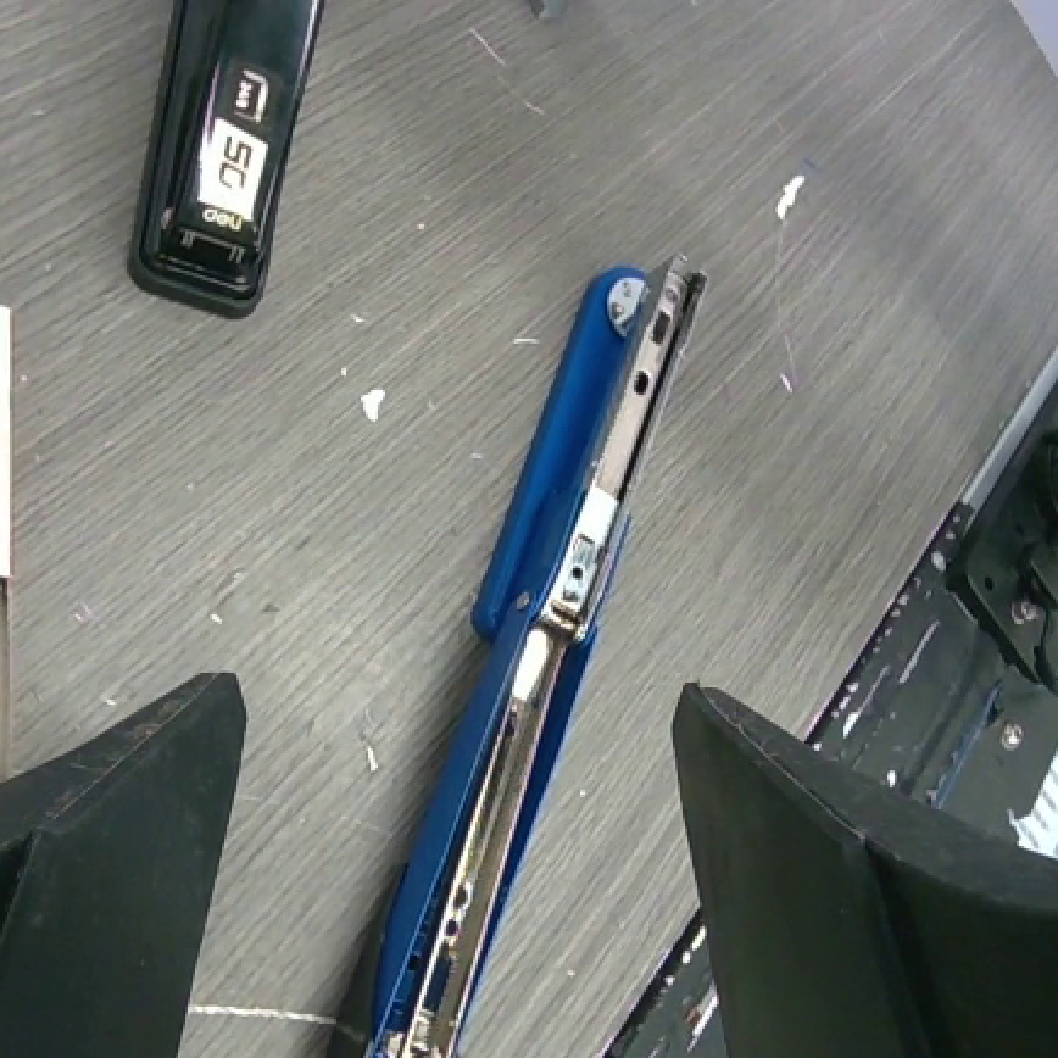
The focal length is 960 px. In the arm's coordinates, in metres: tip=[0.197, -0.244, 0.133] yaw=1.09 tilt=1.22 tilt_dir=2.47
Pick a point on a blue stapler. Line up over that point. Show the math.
Blue stapler: pixel (561, 535)
Going straight down, the gripper lands at: (247, 765)
Error right in the image ≈ 0.081 m
Error up in the image ≈ 0.069 m
Image right, in the arm's axes = (cos(yaw), sin(yaw)) = (cos(1.09), sin(1.09)) = (0.462, 0.887)
Image up, in the arm's axes = (-sin(yaw), cos(yaw)) = (-0.887, 0.462)
Move = error right * image right + error up * image up = 0.081 * (0.462, 0.887) + 0.069 * (-0.887, 0.462) = (-0.024, 0.104) m
Target = tip + move = (0.197, -0.244) + (-0.024, 0.104) = (0.173, -0.140) m
Length of the move = sqrt((-0.024)^2 + 0.104^2) = 0.107 m
Lined up to begin with (within 0.02 m)? 0.107 >= 0.02, so no
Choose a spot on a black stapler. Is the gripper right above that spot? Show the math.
Black stapler: pixel (237, 54)
Going straight down, the gripper lands at: (247, 765)
Error right in the image ≈ -0.033 m
Error up in the image ≈ 0.162 m
Image right, in the arm's axes = (cos(yaw), sin(yaw)) = (cos(1.09), sin(1.09)) = (0.462, 0.887)
Image up, in the arm's axes = (-sin(yaw), cos(yaw)) = (-0.887, 0.462)
Move = error right * image right + error up * image up = -0.033 * (0.462, 0.887) + 0.162 * (-0.887, 0.462) = (-0.159, 0.046) m
Target = tip + move = (0.197, -0.244) + (-0.159, 0.046) = (0.038, -0.198) m
Length of the move = sqrt((-0.159)^2 + 0.046^2) = 0.166 m
Lined up (within 0.02 m)? 0.166 >= 0.02, so no
